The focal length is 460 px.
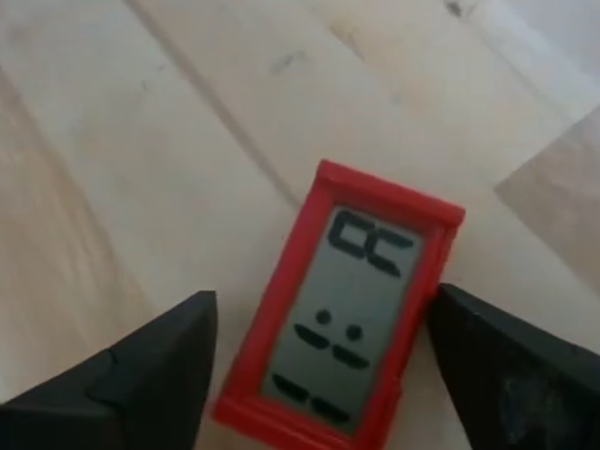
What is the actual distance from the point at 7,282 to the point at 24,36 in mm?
81

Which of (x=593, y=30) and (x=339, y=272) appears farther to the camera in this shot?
(x=593, y=30)

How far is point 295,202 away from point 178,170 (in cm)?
3.4

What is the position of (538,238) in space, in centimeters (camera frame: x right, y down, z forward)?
(5.9, 0.3, 11.6)

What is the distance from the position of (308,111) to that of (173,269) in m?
0.057

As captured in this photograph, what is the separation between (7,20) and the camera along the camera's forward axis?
0.147 meters

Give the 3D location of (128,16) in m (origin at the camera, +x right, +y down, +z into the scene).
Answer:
(-0.054, -0.066, 0.145)

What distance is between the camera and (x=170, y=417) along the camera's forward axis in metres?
0.073

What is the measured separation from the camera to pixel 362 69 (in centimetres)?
13.4

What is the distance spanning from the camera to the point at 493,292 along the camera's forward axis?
0.368 ft

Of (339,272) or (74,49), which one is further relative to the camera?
(74,49)

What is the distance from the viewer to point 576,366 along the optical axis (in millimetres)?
68

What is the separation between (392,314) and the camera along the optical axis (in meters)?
0.101

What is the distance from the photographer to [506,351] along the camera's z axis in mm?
77

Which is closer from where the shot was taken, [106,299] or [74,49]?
[106,299]

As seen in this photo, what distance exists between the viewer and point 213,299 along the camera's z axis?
0.099 meters

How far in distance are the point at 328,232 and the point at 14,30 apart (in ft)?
0.407
